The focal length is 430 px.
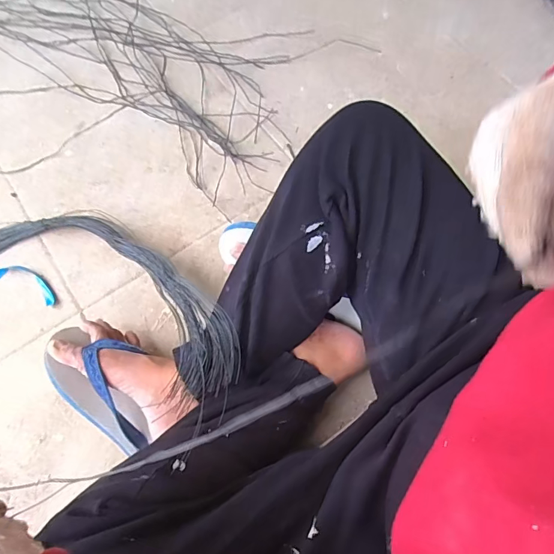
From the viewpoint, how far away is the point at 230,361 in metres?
0.45

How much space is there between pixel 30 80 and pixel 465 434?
878 millimetres

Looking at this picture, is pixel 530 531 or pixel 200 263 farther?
pixel 200 263

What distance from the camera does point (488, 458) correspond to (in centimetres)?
23.1

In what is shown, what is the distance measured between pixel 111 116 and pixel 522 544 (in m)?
0.80

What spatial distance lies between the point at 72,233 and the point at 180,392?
1.135 feet

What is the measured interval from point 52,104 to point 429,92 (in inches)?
25.34

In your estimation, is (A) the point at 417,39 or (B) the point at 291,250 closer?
(B) the point at 291,250

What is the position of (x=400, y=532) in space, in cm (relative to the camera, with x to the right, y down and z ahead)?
(7.9, 16.3, 25.7)

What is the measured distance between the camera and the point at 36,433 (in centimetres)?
55.6

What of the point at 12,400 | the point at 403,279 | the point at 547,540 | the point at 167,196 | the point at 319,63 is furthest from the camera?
the point at 319,63

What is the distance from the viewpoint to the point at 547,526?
17.1 centimetres

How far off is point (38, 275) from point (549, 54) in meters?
0.94

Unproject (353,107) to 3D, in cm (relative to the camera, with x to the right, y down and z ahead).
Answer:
(8.2, -17.7, 46.4)

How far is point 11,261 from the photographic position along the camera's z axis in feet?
2.17

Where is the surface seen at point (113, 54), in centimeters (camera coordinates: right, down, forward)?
(-28.4, -38.6, 79.9)

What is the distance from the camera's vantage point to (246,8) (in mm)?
840

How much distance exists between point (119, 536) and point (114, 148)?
594 mm

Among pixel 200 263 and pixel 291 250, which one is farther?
pixel 200 263

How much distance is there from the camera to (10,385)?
1.904 ft

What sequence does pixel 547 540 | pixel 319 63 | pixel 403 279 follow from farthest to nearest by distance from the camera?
1. pixel 319 63
2. pixel 403 279
3. pixel 547 540

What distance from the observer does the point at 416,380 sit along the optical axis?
0.38m

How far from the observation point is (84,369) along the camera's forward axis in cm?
50.0
